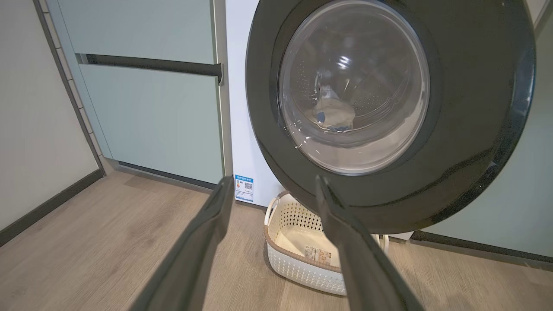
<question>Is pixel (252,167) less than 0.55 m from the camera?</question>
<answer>nope</answer>
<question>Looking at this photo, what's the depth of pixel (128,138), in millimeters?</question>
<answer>about 798 mm</answer>
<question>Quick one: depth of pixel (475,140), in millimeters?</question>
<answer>about 221 mm</answer>
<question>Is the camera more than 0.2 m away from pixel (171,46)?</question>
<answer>yep</answer>
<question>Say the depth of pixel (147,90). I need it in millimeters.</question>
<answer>about 652 mm</answer>
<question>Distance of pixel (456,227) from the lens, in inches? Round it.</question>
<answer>about 23 in</answer>
